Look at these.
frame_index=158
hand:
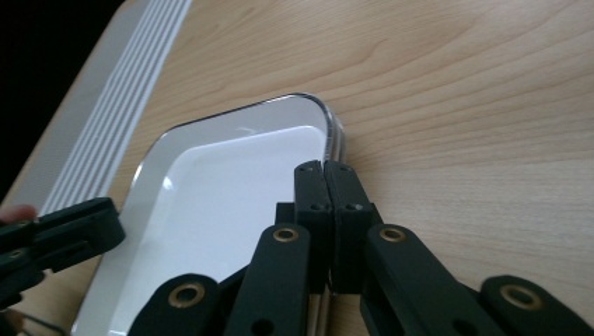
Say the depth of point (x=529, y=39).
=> 5.2 inches
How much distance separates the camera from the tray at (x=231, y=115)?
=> 7.3 inches
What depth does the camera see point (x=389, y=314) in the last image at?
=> 2.6 inches
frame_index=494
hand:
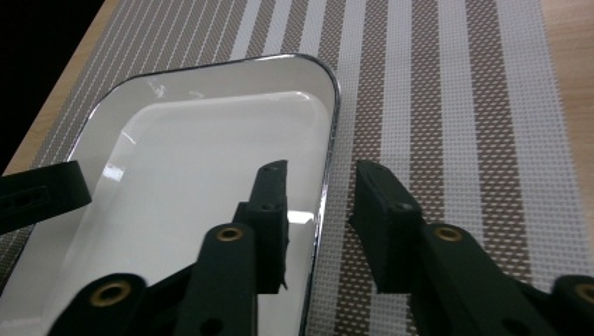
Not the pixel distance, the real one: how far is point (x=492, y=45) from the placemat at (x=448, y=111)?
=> 1.4 inches
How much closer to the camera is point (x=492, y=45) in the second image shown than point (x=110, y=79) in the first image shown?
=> 12.9 inches
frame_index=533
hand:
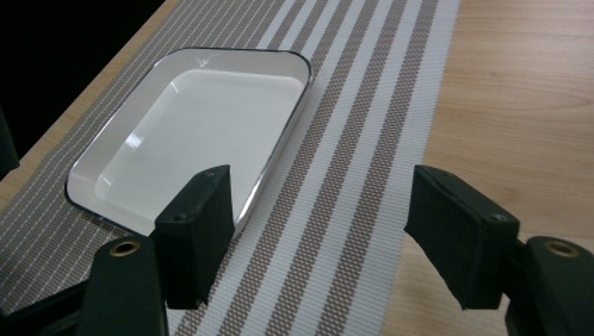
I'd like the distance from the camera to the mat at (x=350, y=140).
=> 7.2 inches
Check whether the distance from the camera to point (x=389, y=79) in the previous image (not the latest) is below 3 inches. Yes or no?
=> no
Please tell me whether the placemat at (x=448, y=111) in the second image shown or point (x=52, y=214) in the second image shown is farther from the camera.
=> point (x=52, y=214) in the second image shown
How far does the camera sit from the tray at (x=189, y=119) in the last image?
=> 9.3 inches
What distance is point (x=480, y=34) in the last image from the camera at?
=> 7.7 inches
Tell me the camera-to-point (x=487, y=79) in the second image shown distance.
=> 4.6 inches
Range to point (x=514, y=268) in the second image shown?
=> 3.6 inches
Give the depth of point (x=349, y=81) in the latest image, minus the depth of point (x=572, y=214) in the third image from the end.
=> 4.3 inches
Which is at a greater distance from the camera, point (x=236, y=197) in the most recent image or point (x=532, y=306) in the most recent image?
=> point (x=236, y=197) in the most recent image
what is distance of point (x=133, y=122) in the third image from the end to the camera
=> 13.0 inches
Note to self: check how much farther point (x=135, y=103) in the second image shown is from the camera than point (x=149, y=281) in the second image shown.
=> 2.0 inches
